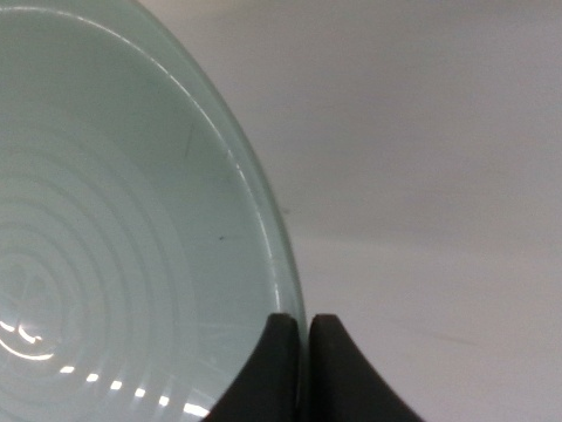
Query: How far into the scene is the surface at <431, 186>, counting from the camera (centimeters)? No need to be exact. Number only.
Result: 24
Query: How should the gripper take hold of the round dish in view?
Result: Pinch it gently by the rim with one finger on each side, and keep it level while lifting.
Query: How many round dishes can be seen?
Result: Just one
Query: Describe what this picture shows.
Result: A glossy, pale green round dish with concentric rings sits on a light surface, with dark gripper fingertips at its rim.
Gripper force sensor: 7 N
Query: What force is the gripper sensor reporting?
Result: 7 N
